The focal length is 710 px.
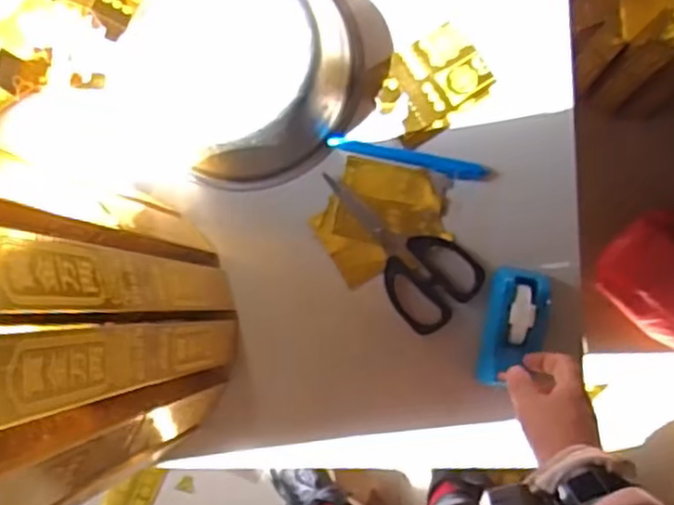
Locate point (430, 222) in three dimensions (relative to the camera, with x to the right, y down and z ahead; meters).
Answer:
(0.092, -0.030, 0.706)

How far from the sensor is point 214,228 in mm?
743

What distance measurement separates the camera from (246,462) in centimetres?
125.7

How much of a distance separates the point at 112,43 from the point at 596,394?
97.5 centimetres

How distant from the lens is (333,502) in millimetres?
1121

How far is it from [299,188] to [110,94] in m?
0.232

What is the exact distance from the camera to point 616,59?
991 millimetres

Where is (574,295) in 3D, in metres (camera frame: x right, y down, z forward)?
(0.233, 0.042, 0.703)

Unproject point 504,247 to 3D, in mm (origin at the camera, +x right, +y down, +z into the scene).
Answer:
(167, -5, 712)

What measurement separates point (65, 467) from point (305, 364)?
1.158ft

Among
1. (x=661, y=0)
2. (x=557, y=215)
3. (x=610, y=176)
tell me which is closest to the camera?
(x=557, y=215)

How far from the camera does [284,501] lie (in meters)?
1.227

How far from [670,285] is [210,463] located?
2.677 feet

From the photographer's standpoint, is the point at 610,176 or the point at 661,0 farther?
the point at 610,176

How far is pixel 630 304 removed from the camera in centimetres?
109.3

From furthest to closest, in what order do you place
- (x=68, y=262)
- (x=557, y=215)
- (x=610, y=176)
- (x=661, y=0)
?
1. (x=610, y=176)
2. (x=661, y=0)
3. (x=557, y=215)
4. (x=68, y=262)

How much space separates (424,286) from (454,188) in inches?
4.05

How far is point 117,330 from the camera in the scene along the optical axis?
45.6cm

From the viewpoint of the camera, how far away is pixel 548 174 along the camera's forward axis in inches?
27.99

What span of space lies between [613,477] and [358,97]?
0.437m

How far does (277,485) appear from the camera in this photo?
1214mm

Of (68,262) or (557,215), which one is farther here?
(557,215)

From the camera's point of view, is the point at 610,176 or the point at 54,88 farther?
the point at 610,176
